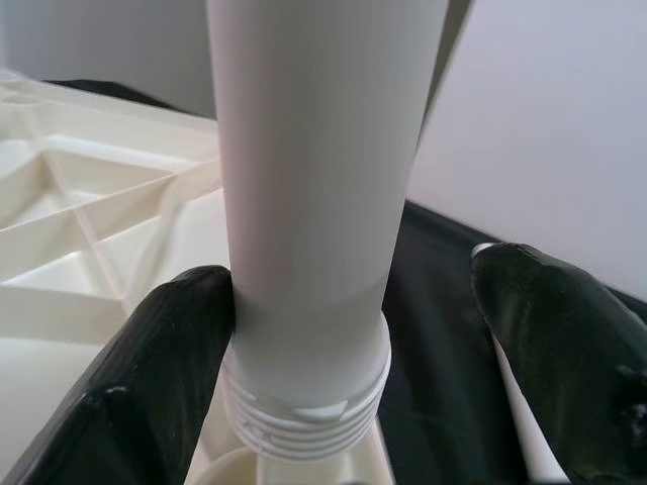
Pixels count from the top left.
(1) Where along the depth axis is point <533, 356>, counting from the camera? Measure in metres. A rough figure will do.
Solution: 0.08
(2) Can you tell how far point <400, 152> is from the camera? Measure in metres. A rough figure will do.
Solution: 0.07
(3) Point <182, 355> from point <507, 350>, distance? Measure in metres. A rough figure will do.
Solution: 0.07
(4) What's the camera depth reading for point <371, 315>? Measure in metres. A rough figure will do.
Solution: 0.09
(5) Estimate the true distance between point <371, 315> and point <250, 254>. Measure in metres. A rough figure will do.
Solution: 0.03
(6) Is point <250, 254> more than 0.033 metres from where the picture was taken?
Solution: Yes.
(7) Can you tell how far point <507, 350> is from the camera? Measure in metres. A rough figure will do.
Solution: 0.09
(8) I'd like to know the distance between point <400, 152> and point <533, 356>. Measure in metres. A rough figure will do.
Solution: 0.05
